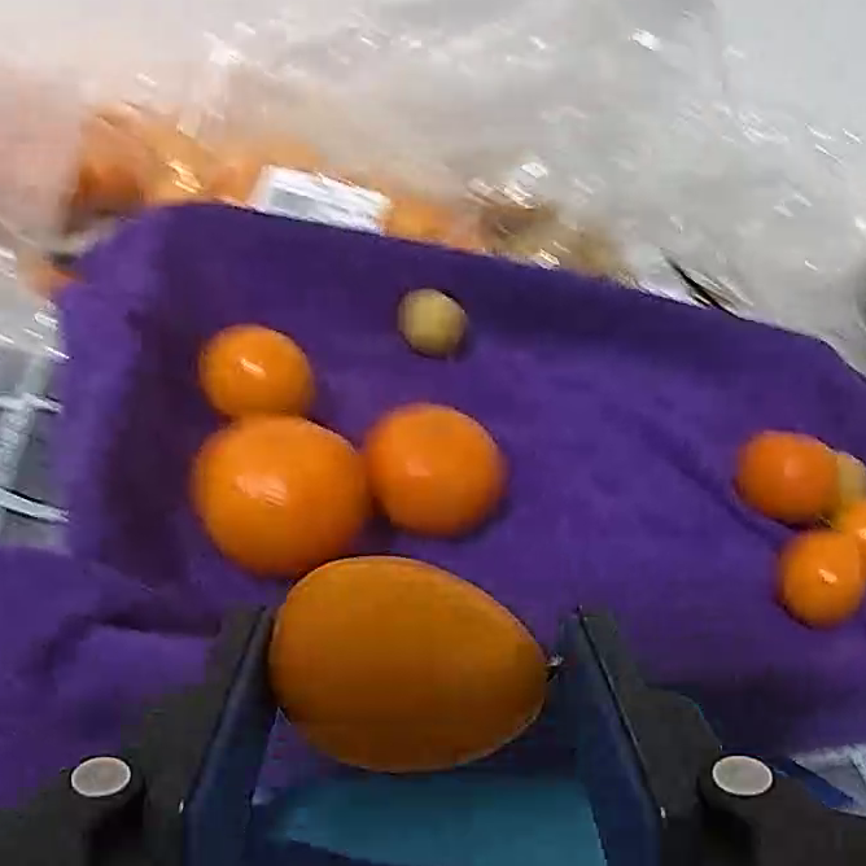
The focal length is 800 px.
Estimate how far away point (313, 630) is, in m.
0.11
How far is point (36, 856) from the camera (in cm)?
6.1
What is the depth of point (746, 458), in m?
0.29
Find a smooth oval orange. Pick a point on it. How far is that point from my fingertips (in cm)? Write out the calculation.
Where the fingertips would meet: at (420, 629), depth ≈ 13.1 cm
Smooth oval orange: at (407, 664), depth ≈ 10.4 cm
Forward = object depth - fingertip depth = 10.4 - 13.1 = -2.7 cm
Right of the fingertips ≈ -0.2 cm
Down from the fingertips ≈ -0.2 cm
Distance = √(forward² + right² + down²) = √((-2.7)² + (-0.2)² + (-0.2)²) = 2.7 cm
